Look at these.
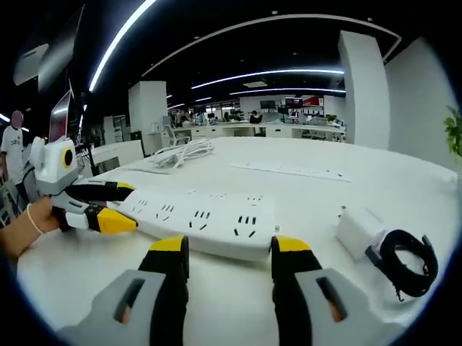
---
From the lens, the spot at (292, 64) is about 3.3 m away.
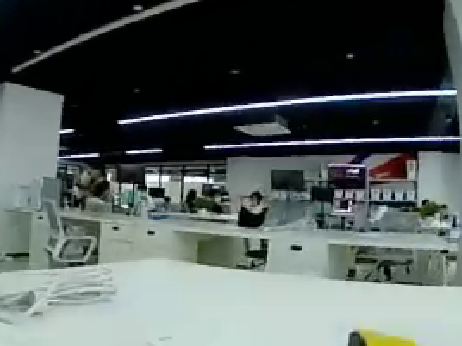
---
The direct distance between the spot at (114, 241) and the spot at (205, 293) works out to 2.4 m.
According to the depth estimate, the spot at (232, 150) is 5.2 m from the camera.
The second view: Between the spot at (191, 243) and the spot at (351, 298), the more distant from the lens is the spot at (191, 243).
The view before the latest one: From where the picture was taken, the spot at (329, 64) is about 2.8 m away.
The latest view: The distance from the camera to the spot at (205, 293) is 0.7 m.
